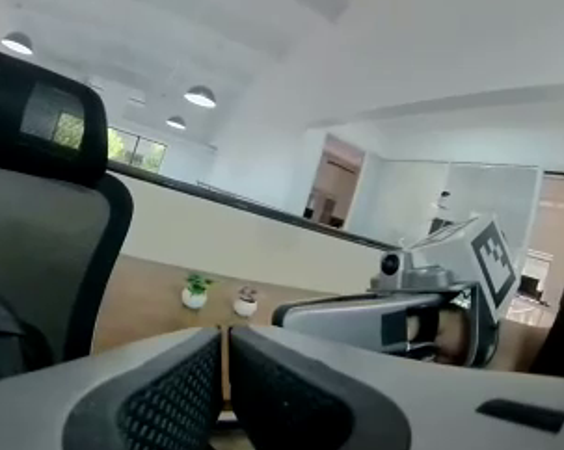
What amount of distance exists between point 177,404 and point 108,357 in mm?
26

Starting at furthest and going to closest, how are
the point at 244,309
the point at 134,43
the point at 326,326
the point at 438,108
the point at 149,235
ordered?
the point at 134,43 → the point at 438,108 → the point at 149,235 → the point at 244,309 → the point at 326,326

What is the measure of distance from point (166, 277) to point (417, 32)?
291.7 cm

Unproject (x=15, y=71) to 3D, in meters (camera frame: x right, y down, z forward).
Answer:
(-0.398, -0.232, 0.268)

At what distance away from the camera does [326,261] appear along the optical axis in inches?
49.57

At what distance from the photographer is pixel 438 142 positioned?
3.398 metres

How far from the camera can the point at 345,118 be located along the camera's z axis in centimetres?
307.1

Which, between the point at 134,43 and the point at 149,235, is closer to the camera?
the point at 149,235

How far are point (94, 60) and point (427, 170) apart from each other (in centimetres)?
600.8

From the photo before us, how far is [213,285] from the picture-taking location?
35.02 inches

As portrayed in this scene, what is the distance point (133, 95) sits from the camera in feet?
15.948

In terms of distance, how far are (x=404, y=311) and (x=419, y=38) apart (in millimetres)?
2960

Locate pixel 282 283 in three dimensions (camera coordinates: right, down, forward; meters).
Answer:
(0.003, 0.243, 1.176)

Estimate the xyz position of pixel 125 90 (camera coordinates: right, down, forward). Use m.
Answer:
(-3.146, -2.785, 4.761)

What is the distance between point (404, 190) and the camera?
4212 mm

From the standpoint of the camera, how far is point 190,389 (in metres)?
0.083

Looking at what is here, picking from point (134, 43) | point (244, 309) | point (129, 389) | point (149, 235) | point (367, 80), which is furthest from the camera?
point (134, 43)

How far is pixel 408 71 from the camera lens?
234.1 centimetres

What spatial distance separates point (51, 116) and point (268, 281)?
96.1 cm

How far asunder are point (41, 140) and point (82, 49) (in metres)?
5.411

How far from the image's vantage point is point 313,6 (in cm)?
305.0

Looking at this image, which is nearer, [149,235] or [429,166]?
[149,235]

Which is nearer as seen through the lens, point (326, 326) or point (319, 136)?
point (326, 326)
